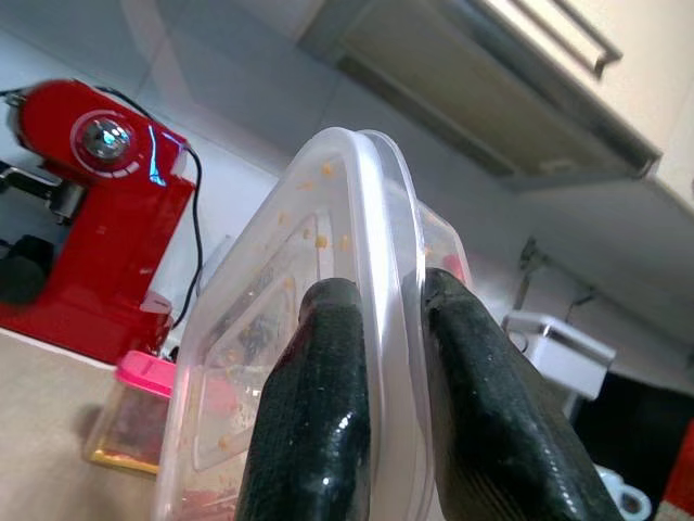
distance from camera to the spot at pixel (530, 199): 95.7 centimetres
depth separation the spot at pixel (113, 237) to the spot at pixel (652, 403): 31.4 centimetres
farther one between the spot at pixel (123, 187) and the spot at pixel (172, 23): the spot at pixel (172, 23)
